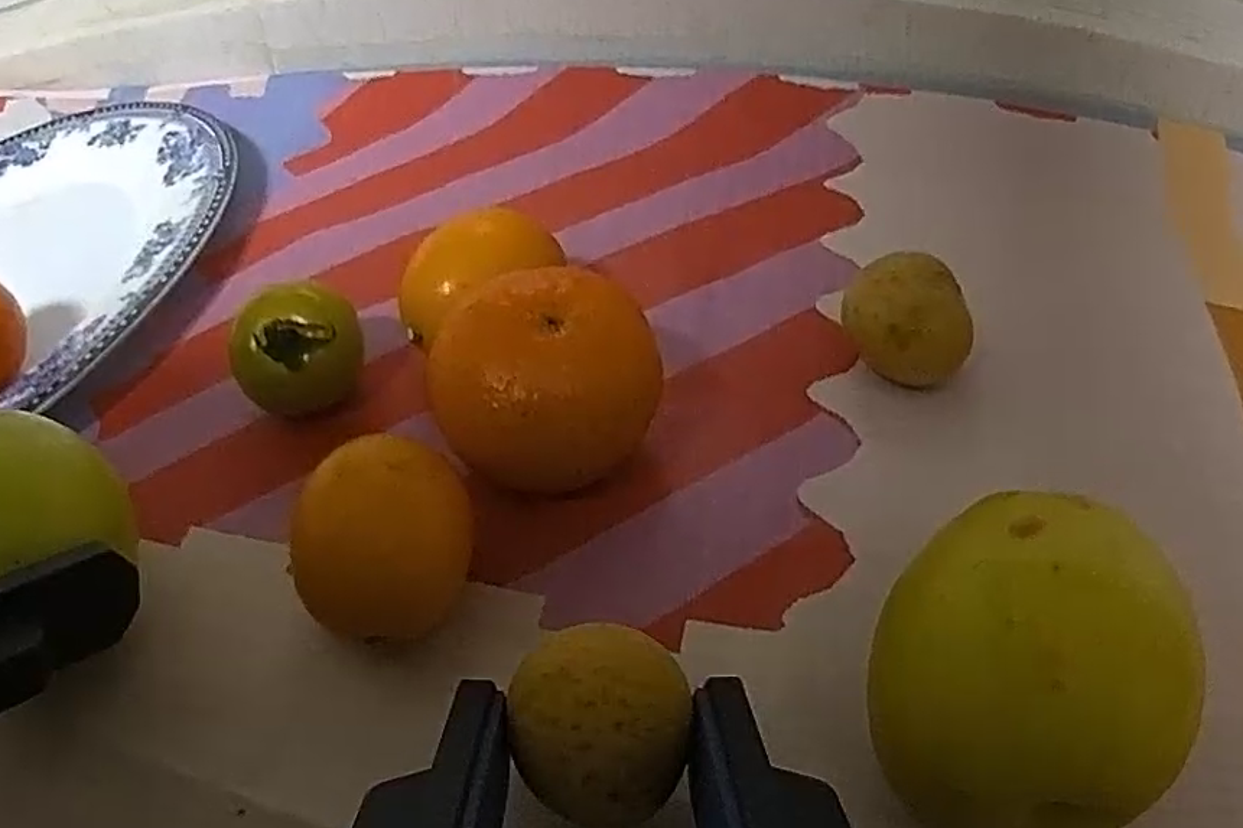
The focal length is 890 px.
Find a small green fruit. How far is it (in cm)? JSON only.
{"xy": [10, 492], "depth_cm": 12.5}
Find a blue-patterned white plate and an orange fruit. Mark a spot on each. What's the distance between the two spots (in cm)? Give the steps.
Blue-patterned white plate: pixel (83, 212), depth ~ 26.7 cm
Orange fruit: pixel (549, 368), depth ~ 15.0 cm
Offset across the image ~ 18.8 cm
Depth offset = 26.7 - 15.0 = 11.7 cm
Straight-line distance = sqrt(offset across the image**2 + depth offset**2) = sqrt(18.8**2 + 11.7**2) = 22.1 cm
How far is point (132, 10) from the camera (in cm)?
29.8
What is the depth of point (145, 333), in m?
0.220
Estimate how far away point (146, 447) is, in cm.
19.1
